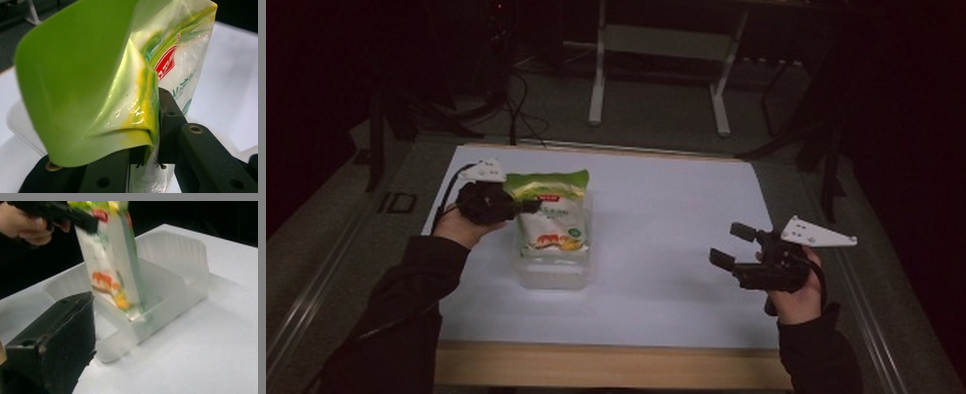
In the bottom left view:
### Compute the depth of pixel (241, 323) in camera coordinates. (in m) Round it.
Roughly 0.37 m.

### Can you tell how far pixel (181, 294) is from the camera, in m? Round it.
Approximately 0.39 m.

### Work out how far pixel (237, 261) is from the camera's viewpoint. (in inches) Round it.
Looks like 20 in.

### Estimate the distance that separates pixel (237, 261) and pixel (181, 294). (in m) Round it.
I'd say 0.19 m.

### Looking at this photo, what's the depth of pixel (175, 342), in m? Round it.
Looks like 0.38 m.

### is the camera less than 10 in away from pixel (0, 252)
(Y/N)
N.

